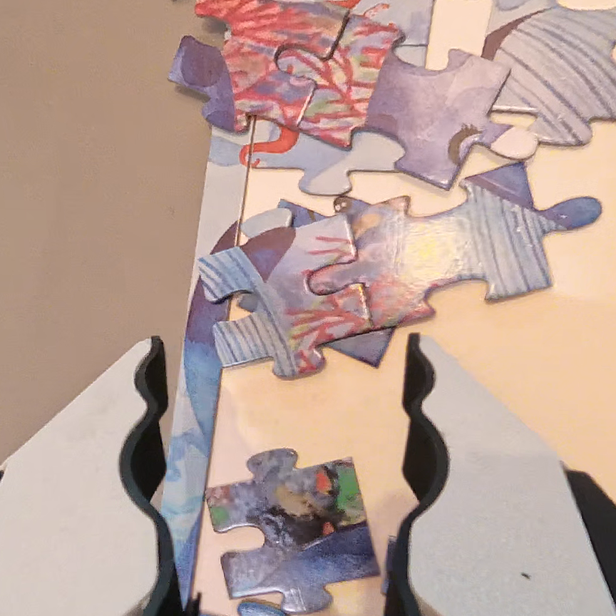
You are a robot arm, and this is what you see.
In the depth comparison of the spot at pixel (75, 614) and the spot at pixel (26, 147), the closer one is the spot at pixel (75, 614).
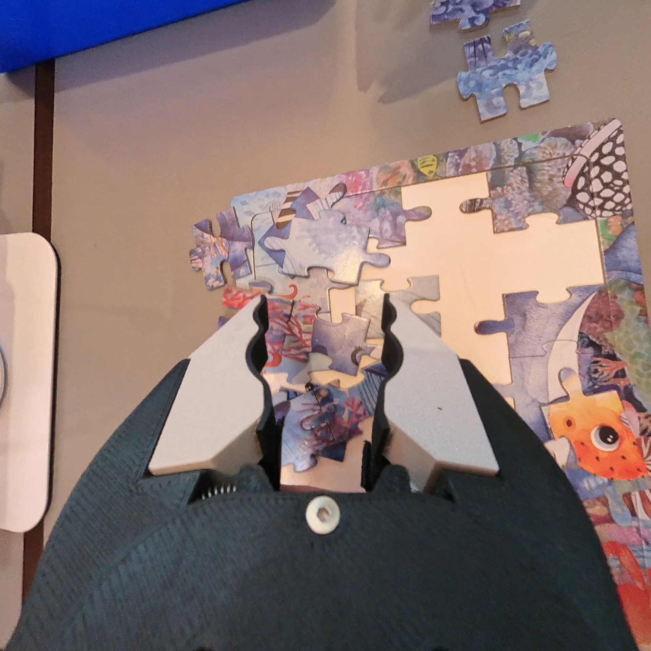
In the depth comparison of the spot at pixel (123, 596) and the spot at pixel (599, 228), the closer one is the spot at pixel (123, 596).
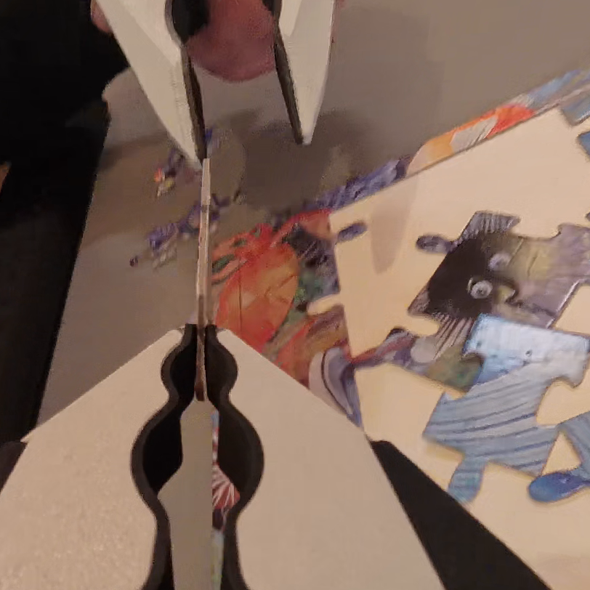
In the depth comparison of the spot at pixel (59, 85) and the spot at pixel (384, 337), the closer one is the spot at pixel (384, 337).
